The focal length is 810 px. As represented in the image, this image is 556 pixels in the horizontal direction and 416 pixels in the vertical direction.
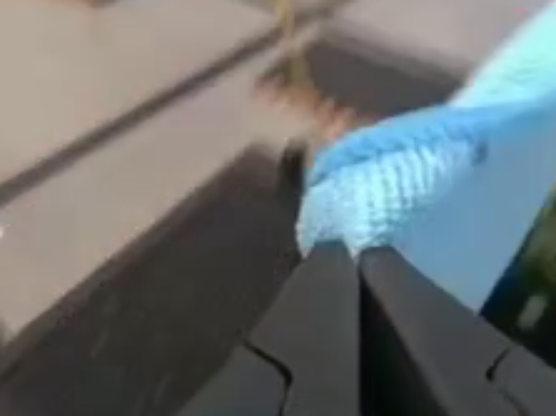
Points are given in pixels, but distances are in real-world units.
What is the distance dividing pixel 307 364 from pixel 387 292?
2.0 centimetres

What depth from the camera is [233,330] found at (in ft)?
3.075

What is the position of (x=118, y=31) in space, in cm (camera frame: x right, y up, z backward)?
(-55.9, 62.3, -279.2)

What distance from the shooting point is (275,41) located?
282.7 centimetres

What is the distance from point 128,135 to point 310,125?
543mm

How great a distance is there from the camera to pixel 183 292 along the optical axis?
0.980 m

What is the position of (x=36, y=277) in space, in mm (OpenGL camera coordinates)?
(-544, -154, -1833)

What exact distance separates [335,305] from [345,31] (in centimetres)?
298.1

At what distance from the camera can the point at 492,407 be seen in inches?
2.54

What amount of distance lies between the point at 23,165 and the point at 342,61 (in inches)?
46.25

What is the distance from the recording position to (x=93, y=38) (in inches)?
107.42

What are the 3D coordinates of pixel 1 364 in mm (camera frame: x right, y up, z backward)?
(-297, -167, -880)

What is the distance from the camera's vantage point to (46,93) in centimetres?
243.1

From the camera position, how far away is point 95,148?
7.334ft

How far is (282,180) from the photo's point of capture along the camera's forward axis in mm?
1161

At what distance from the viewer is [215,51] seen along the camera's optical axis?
2.740 meters

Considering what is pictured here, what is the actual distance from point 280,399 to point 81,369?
861 mm

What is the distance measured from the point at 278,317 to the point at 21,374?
853 mm
